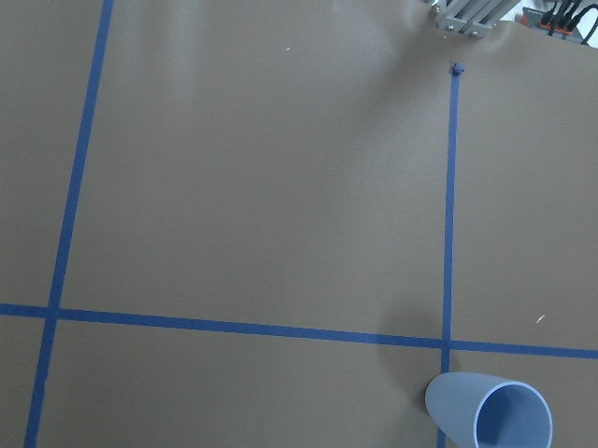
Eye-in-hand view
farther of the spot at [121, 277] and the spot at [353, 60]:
spot at [353, 60]
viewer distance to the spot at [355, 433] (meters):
0.442
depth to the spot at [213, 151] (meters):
0.449
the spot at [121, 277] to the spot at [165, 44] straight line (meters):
0.244
